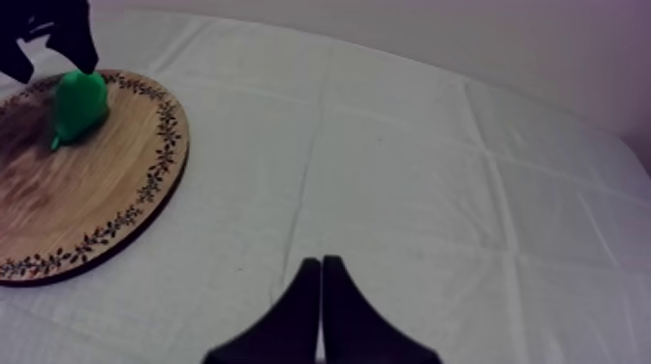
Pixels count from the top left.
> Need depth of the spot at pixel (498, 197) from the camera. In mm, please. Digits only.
420
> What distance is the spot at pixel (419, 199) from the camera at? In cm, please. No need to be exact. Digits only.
38
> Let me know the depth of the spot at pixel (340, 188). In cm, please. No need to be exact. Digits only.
37
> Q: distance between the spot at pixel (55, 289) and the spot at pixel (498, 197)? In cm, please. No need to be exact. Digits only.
46
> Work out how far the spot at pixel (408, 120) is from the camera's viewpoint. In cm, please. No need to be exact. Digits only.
48
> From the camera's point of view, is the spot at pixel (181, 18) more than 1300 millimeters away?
No.
